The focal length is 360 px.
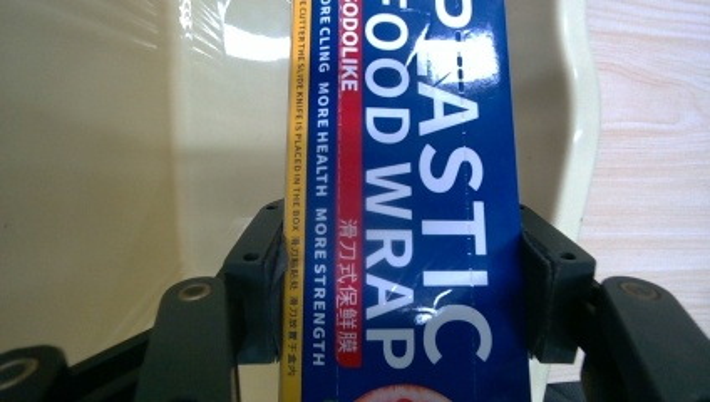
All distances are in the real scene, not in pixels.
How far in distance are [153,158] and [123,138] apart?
0.031 meters

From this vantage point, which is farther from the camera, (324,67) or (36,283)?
(36,283)

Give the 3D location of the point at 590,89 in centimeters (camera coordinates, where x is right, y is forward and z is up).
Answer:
(6.2, 9.5, 2.9)

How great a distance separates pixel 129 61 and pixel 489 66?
0.166m

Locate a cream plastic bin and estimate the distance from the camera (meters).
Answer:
(101, 168), 0.148 meters

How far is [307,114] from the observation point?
0.085m

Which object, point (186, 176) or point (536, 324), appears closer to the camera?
point (536, 324)

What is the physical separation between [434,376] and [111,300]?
147 mm

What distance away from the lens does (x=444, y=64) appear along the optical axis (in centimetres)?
8.8

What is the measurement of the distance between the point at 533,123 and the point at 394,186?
1.52 inches

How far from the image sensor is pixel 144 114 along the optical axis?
0.186 metres

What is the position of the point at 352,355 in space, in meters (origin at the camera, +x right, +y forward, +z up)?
(-0.001, 0.075, -0.032)

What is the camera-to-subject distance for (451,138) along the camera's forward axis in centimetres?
8.5

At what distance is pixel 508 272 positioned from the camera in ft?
0.261

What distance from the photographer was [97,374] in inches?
2.36

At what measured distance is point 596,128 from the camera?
0.313 ft

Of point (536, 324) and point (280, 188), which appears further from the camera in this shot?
point (280, 188)

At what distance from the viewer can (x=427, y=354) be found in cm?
7.5
